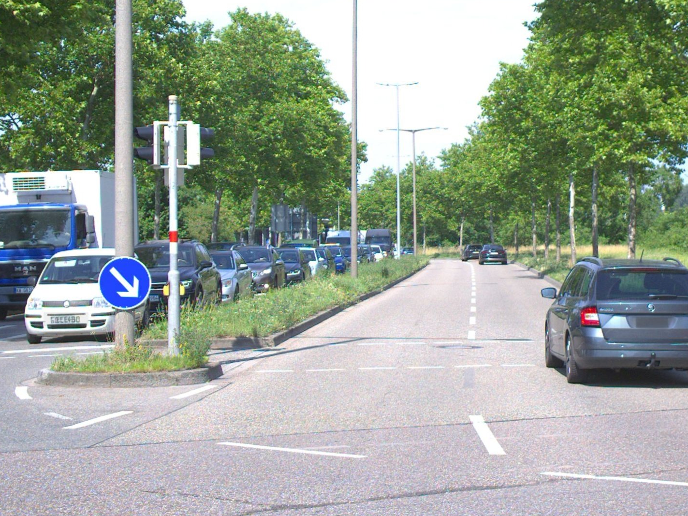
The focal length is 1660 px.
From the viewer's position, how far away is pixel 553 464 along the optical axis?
1194 cm

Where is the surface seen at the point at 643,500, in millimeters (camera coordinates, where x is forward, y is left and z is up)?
(10141, -1840, -1482)

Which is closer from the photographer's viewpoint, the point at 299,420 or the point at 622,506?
the point at 622,506

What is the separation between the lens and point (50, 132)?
50.2m

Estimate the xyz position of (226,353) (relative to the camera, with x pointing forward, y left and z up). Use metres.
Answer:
(23.47, 1.66, -1.34)

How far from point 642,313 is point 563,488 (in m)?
7.28

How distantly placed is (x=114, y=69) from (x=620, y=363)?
122 feet

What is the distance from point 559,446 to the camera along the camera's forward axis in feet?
42.9

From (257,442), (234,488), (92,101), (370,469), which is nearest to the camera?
(234,488)

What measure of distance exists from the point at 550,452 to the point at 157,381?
7.00 metres

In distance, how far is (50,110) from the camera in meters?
50.1

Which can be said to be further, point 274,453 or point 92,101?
point 92,101

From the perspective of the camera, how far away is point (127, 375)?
18.2 m

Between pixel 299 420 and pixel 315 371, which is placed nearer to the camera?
pixel 299 420

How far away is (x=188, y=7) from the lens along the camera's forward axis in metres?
53.4

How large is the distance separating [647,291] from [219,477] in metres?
7.84

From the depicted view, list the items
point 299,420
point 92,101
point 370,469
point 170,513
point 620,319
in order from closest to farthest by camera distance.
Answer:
1. point 170,513
2. point 370,469
3. point 299,420
4. point 620,319
5. point 92,101

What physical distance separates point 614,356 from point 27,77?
28.5 meters

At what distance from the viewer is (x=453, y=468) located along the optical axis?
11764 millimetres

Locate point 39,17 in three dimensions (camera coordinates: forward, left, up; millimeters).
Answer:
(37022, 6764, 5320)

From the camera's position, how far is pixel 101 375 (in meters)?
18.7

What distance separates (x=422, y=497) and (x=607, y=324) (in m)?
8.10

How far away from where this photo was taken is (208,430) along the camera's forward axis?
14283 millimetres
